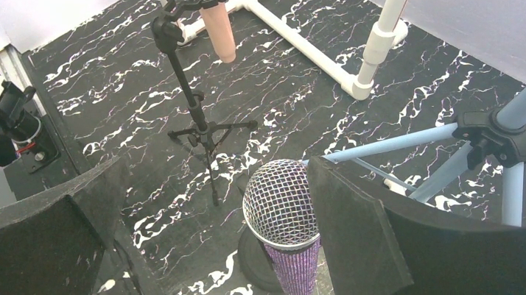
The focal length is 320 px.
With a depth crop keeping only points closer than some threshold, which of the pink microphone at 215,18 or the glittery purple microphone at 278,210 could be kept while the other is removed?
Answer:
the glittery purple microphone
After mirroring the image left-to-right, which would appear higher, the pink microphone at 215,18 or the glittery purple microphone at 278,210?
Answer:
the pink microphone
